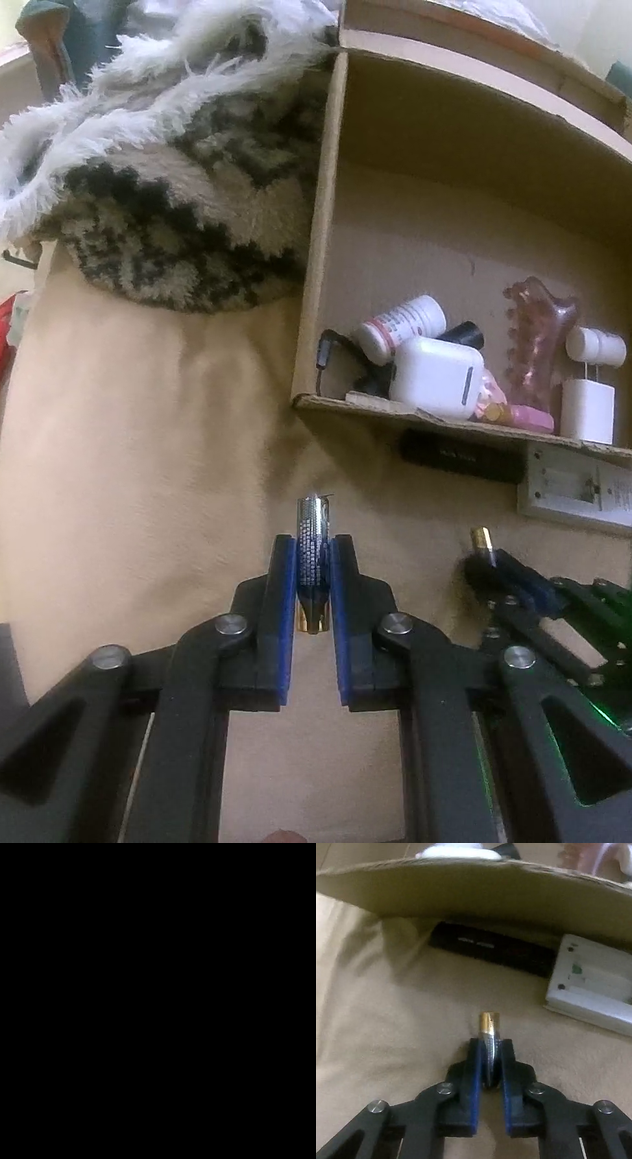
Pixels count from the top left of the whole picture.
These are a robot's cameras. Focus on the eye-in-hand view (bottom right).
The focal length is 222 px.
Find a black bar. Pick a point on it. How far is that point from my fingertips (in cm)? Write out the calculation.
Where the fingertips would meet: at (494, 1051), depth ≈ 12.9 cm
Black bar: at (490, 953), depth ≈ 12.9 cm
Ahead = object depth - fingertip depth = 12.9 - 12.9 = 0.0 cm
Right of the fingertips ≈ -0.2 cm
Down from the fingertips ≈ -5.8 cm
Total distance = √(ahead² + right² + down²) = √(0.0² + (-0.2)² + (-5.8)²) = 5.8 cm
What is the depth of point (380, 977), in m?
0.139
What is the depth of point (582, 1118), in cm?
6.5
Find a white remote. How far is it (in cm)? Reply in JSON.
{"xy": [631, 996], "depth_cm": 10.4}
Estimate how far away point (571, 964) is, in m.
0.115
